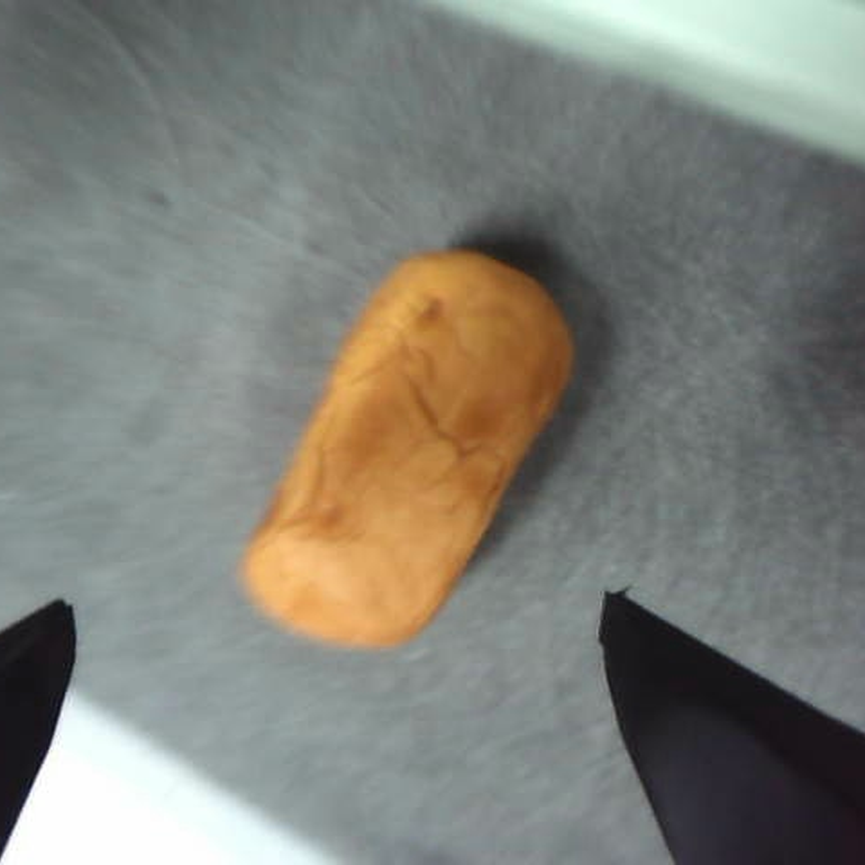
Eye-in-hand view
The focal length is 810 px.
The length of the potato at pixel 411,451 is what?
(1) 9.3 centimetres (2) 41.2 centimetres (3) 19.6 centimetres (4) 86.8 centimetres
1
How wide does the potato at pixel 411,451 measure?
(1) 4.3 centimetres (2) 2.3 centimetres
1
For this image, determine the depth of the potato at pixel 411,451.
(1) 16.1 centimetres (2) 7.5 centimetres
1
